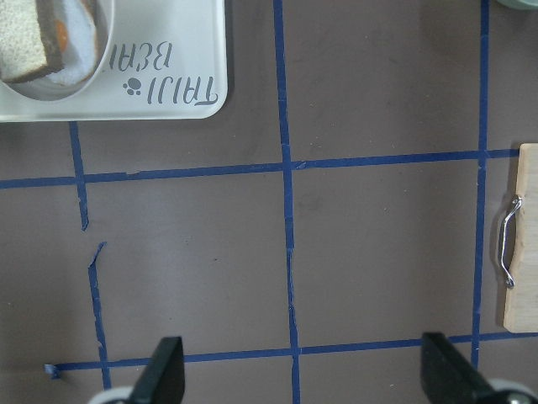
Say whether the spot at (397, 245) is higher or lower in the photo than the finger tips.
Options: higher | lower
higher
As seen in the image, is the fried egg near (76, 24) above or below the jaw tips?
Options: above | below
above
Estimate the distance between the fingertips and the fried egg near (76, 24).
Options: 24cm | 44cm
44cm
